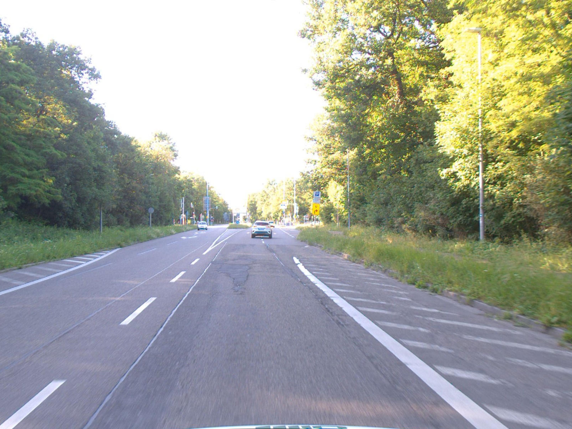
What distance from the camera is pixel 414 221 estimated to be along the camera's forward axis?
1472 inches

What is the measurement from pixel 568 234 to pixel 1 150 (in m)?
31.5

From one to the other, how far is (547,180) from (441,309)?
37.1ft

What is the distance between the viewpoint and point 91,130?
188 ft

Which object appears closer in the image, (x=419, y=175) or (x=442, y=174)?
(x=442, y=174)

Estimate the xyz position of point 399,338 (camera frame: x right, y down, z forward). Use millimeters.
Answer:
(1576, 1645, 8108)

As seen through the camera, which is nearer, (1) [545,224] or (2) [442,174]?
(1) [545,224]

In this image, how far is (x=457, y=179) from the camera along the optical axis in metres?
26.6

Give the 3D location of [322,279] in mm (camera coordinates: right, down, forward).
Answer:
(1032, 1740, 16323)

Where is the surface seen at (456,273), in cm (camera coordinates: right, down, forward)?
(398, 131, 1358)

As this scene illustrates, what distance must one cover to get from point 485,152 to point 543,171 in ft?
13.6

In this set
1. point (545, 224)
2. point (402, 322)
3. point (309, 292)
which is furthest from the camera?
point (545, 224)

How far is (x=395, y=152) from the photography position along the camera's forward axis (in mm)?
36161

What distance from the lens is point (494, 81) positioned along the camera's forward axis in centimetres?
2320

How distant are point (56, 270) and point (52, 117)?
26.8 m

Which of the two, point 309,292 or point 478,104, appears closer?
point 309,292

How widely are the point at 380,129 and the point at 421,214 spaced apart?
10.7m

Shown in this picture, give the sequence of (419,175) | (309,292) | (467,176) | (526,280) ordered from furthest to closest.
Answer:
(419,175), (467,176), (309,292), (526,280)

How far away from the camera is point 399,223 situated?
3885cm

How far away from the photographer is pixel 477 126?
23513 mm

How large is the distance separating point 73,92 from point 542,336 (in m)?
47.1

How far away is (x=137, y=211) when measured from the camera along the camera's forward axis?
251 ft

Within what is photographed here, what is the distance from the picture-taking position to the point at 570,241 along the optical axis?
2012cm
